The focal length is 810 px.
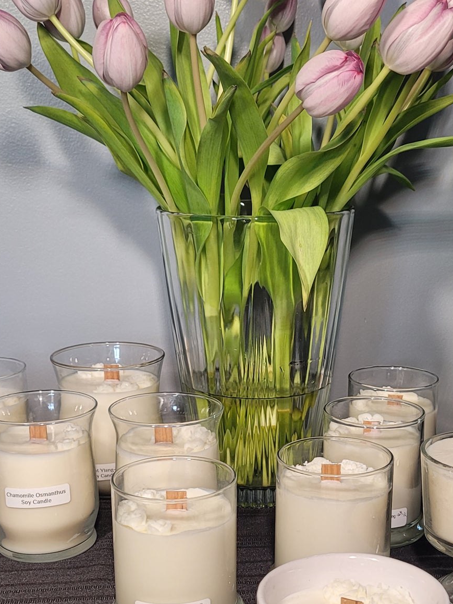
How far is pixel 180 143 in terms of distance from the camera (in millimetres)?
918

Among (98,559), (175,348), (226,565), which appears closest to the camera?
(226,565)

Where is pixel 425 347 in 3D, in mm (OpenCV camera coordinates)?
(288, 67, 1159)

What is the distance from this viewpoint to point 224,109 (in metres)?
0.81

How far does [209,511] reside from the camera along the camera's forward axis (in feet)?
2.26

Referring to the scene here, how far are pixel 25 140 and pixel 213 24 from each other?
29cm

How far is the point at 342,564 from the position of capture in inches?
25.9

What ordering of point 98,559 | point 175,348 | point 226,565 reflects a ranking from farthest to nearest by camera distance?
point 175,348, point 98,559, point 226,565

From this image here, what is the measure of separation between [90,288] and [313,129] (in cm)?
38

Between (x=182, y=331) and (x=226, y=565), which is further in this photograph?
(x=182, y=331)

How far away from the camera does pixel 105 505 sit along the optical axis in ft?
3.30

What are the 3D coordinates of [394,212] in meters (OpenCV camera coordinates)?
(0.23, -0.12, 1.12)

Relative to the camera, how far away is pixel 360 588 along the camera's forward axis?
2.07 feet

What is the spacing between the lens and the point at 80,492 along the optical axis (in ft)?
2.79

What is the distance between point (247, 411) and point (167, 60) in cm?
48

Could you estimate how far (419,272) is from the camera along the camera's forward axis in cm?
114

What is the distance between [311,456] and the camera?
2.64ft

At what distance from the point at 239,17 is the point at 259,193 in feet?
1.00

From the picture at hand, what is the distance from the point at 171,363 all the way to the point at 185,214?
0.32 metres

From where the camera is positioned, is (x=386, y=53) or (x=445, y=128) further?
(x=445, y=128)

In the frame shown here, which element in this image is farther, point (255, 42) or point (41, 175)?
point (41, 175)

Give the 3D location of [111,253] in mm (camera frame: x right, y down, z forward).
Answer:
(-159, -66, 1140)

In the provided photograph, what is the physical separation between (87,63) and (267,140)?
0.96 ft
